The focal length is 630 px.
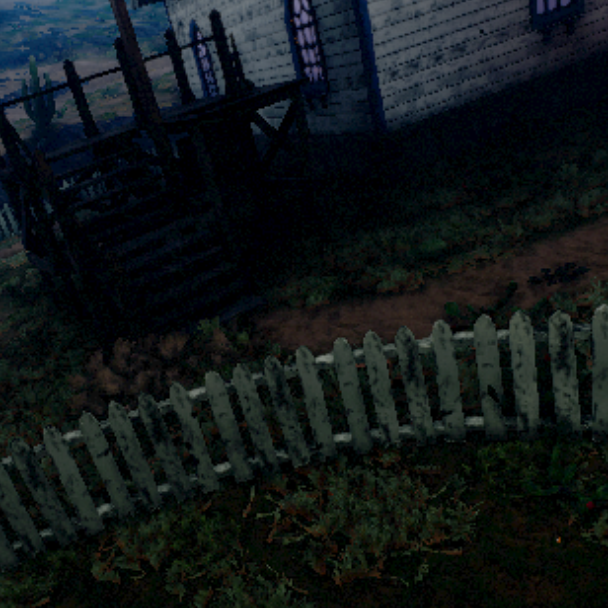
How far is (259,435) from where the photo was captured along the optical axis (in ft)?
16.1

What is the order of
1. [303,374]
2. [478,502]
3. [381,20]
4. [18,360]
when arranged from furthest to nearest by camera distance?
[381,20], [18,360], [303,374], [478,502]

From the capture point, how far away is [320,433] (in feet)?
16.3

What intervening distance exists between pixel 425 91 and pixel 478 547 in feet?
32.0

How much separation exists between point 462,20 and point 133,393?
950 centimetres

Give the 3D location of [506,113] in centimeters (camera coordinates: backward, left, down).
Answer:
(-1323, -376, -358)

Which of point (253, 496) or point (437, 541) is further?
point (253, 496)

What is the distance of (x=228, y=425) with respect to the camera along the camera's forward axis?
4.82 m

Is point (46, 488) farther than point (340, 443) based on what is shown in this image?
No

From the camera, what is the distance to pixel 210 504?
4917mm

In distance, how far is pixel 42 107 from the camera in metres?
21.1

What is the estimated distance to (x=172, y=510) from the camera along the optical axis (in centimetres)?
492

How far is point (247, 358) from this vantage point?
662 centimetres

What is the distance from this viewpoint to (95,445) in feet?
14.9

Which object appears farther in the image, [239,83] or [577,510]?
[239,83]

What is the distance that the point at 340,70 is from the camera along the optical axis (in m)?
12.3

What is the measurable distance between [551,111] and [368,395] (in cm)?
1020

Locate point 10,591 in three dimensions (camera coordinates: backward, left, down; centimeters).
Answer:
(-425, 217, 213)

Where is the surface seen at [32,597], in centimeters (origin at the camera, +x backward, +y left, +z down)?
(-428, 201, 218)

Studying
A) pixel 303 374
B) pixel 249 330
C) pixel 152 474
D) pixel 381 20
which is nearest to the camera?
pixel 303 374

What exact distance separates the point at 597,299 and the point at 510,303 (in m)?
0.81

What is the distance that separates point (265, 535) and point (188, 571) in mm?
622

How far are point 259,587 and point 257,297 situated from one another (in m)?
4.64
